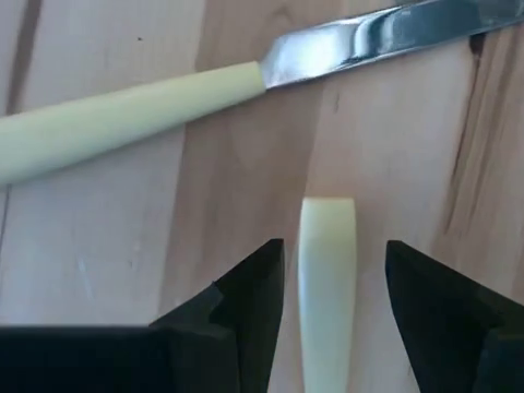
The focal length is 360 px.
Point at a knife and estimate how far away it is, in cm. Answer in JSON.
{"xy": [328, 285], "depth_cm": 12.6}
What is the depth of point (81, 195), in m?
0.124
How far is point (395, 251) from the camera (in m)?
0.098
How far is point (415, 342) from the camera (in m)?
0.085
